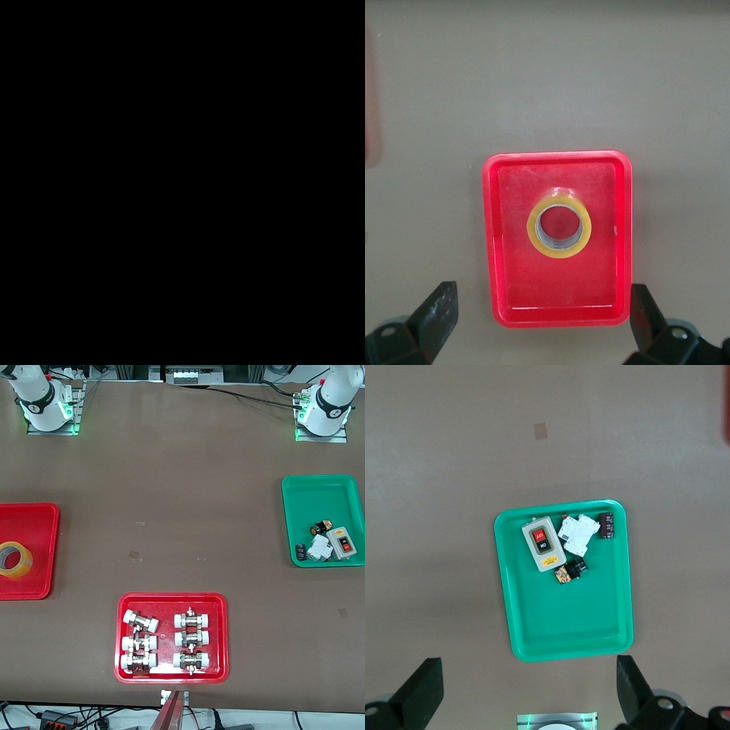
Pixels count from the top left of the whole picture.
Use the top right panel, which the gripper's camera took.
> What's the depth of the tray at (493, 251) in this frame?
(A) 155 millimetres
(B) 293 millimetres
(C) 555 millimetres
C
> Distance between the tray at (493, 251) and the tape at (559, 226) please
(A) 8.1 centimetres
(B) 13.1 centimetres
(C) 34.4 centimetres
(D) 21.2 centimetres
B
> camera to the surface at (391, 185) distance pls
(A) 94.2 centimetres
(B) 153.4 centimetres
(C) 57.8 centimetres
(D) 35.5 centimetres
C
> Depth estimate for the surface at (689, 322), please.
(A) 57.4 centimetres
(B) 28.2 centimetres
A
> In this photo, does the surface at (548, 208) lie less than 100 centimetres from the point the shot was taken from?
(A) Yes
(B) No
A
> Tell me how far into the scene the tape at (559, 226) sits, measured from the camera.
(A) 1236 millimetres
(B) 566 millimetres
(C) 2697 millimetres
B
